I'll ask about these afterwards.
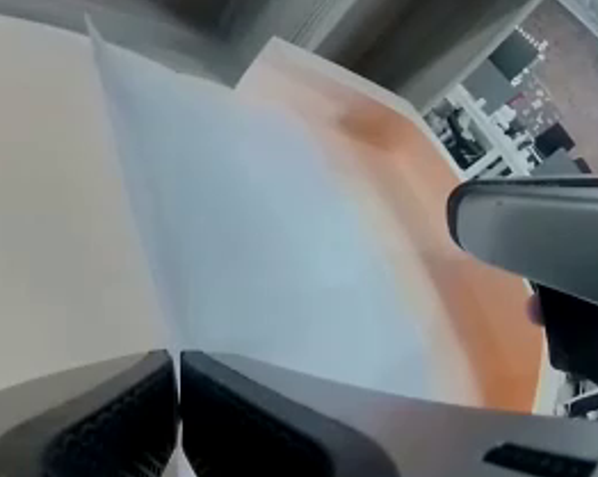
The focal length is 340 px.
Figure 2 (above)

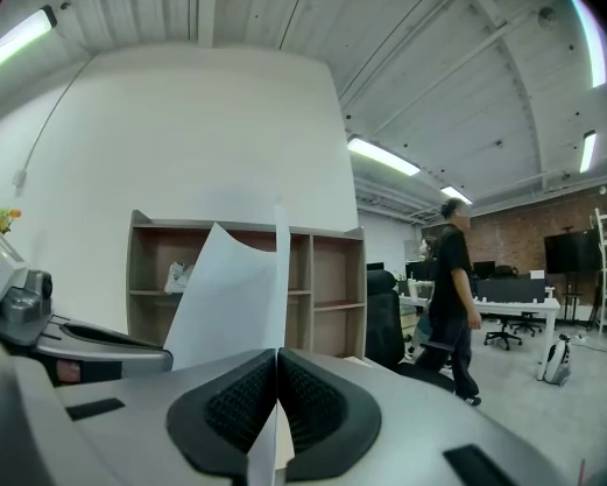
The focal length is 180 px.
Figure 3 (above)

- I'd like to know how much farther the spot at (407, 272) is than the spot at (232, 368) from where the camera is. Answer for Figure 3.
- Roughly 264.5 cm farther from the camera.
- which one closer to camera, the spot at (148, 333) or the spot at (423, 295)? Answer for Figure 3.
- The spot at (148, 333) is in front.
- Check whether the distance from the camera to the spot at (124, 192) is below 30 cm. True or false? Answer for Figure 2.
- true
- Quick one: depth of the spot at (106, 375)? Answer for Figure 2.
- Close to 8.5 cm.
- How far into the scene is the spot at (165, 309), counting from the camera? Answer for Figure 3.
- Approximately 49.6 cm.
